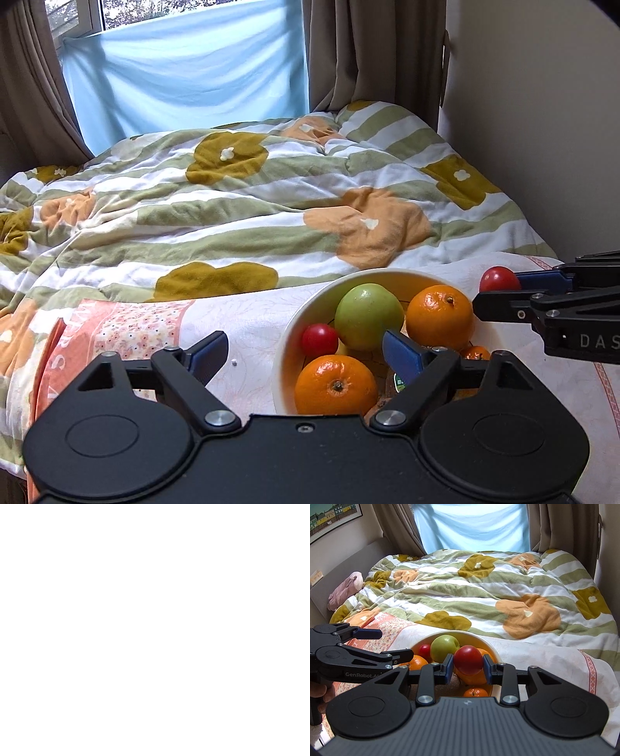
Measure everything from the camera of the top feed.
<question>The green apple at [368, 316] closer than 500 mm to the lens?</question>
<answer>Yes</answer>
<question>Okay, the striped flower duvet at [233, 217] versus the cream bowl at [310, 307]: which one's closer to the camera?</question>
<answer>The cream bowl</answer>
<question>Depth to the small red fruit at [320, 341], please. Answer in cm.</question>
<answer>Approximately 21.7 cm</answer>
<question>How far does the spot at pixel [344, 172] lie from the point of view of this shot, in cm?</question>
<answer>Approximately 73.1 cm</answer>
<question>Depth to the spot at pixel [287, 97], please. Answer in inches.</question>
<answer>Approximately 47.7 in</answer>
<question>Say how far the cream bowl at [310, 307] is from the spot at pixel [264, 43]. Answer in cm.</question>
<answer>Approximately 131.5 cm</answer>
